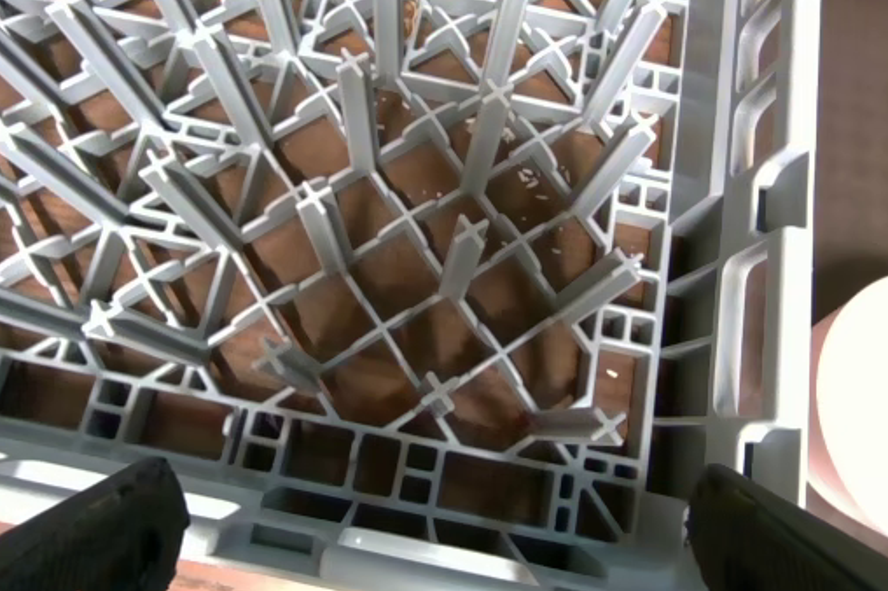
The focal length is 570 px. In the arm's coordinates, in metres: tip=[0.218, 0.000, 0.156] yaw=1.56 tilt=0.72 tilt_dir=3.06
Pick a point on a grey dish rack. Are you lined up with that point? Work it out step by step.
Grey dish rack: at (395, 324)
Spot straight below the gripper: (408, 461)
Error right in the image ≈ -0.007 m
Error up in the image ≈ 0.060 m
Image right, in the arm's axes = (cos(yaw), sin(yaw)) = (cos(1.56), sin(1.56)) = (0.011, 1.000)
Image up, in the arm's axes = (-sin(yaw), cos(yaw)) = (-1.000, 0.011)
Move = error right * image right + error up * image up = -0.007 * (0.011, 1.000) + 0.060 * (-1.000, 0.011) = (-0.060, -0.006) m
Target = tip + move = (0.218, 0.000) + (-0.060, -0.006) = (0.158, -0.006) m
Distance to move = sqrt((-0.060)^2 + (-0.006)^2) = 0.060 m
Lined up (within 0.02 m)? 0.060 >= 0.02, so no
